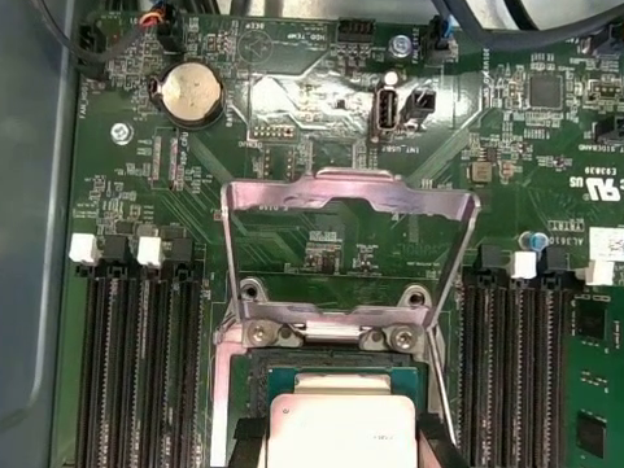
Operator: depth from camera for point (409, 201)
A. 258 mm B. 122 mm
Robot: B
Operator: how far away is point (570, 361) from the camera in this shot
A. 313 mm B. 46 mm C. 166 mm D. 88 mm
Robot: C
Operator: So is point (55, 165) further from the camera than 80 mm, would you say?
A. Yes B. No
Robot: A
